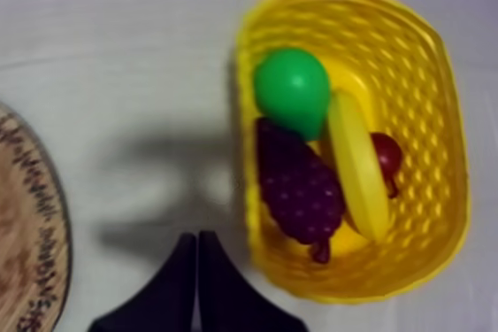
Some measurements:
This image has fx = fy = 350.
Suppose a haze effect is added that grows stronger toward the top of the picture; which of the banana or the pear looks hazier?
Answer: the pear
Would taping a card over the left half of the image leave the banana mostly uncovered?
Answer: yes
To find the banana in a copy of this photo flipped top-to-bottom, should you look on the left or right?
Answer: right
